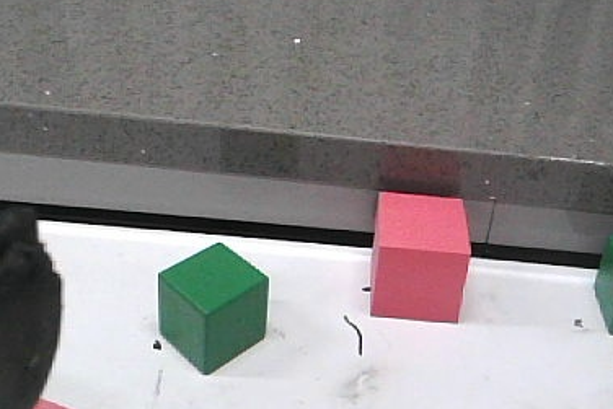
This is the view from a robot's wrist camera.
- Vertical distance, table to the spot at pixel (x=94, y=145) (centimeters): 6.7
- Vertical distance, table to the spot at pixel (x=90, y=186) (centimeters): 2.9
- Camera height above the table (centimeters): 38.0
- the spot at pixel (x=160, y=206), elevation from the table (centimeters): 1.5
